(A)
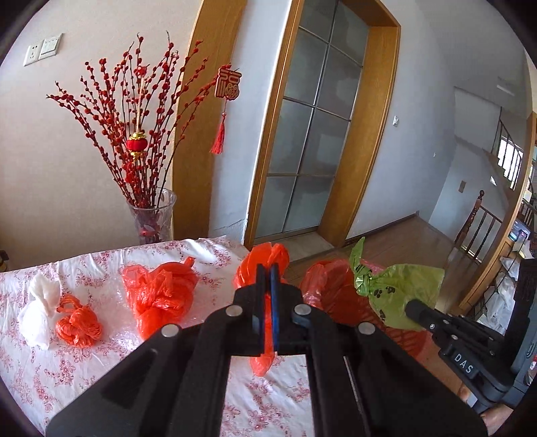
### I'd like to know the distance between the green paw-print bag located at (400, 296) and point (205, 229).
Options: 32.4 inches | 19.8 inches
32.4 inches

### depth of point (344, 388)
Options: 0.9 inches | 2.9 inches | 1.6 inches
1.6 inches

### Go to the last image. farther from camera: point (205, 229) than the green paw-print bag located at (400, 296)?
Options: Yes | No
Yes

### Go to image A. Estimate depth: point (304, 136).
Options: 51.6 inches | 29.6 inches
51.6 inches

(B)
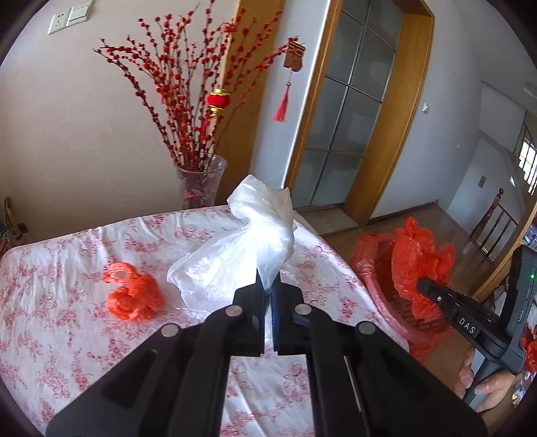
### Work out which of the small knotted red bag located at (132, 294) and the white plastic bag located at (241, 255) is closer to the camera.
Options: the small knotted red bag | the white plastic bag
the white plastic bag

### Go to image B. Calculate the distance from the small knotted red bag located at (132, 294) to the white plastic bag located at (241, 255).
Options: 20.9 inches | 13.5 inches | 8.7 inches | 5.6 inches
5.6 inches

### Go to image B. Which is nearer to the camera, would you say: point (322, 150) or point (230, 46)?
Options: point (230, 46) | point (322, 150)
point (230, 46)

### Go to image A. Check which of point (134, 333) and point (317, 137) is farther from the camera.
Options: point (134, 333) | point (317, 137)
point (317, 137)

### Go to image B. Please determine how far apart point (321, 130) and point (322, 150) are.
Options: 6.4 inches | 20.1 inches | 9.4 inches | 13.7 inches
6.4 inches

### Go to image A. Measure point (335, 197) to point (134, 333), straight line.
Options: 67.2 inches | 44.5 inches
67.2 inches

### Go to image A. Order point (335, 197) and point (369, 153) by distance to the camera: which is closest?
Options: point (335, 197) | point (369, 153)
point (369, 153)

